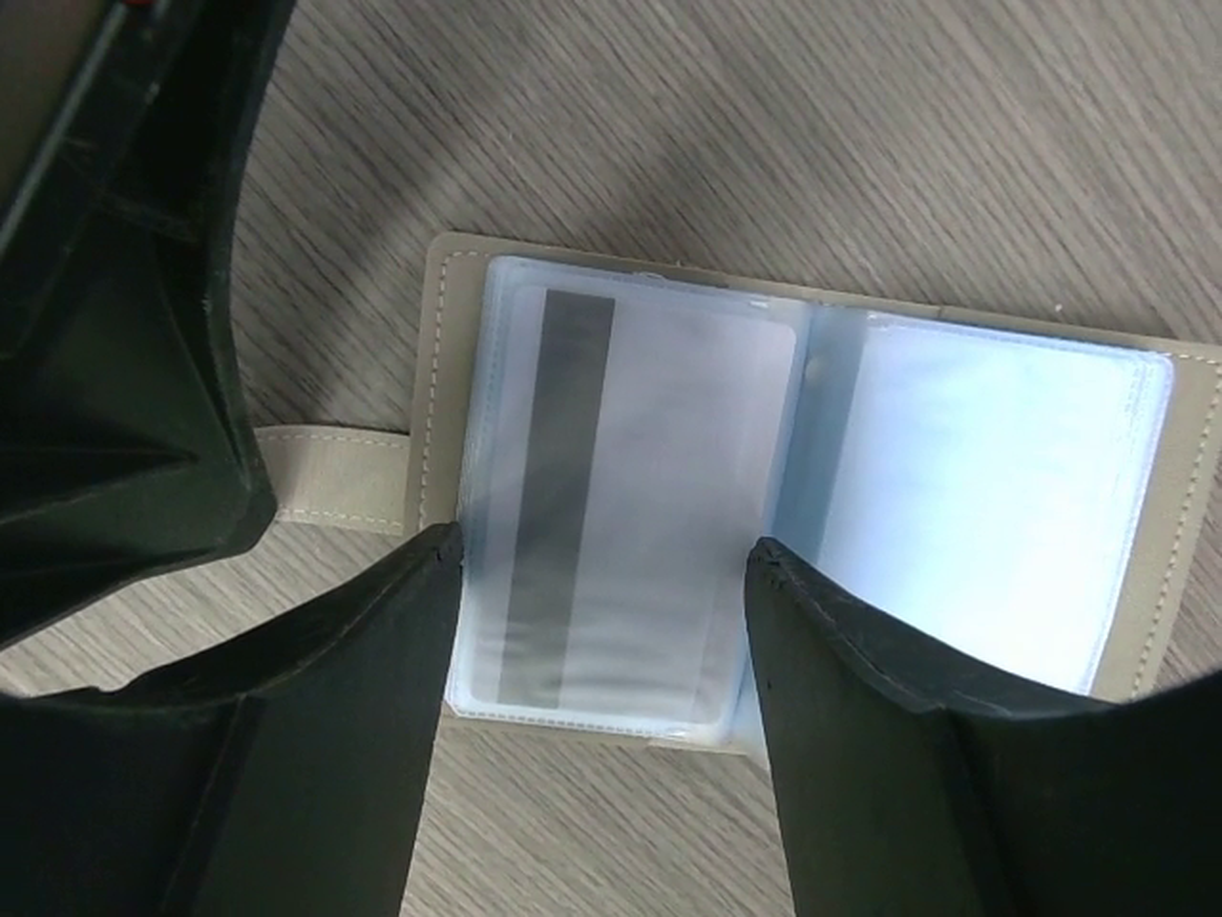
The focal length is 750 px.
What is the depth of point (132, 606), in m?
0.159
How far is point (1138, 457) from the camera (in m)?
0.152
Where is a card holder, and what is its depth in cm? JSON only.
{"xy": [957, 469], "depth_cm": 14.8}
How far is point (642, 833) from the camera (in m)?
0.176
